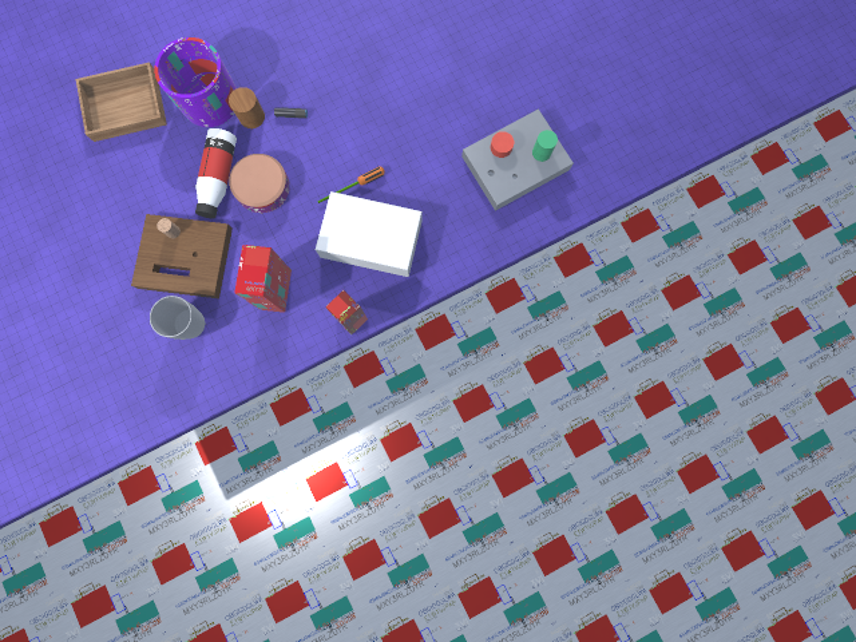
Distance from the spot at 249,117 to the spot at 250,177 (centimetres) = 9.8
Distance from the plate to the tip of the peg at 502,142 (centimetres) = 1.8
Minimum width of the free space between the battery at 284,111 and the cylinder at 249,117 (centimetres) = 1.7
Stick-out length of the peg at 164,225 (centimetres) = 3.1
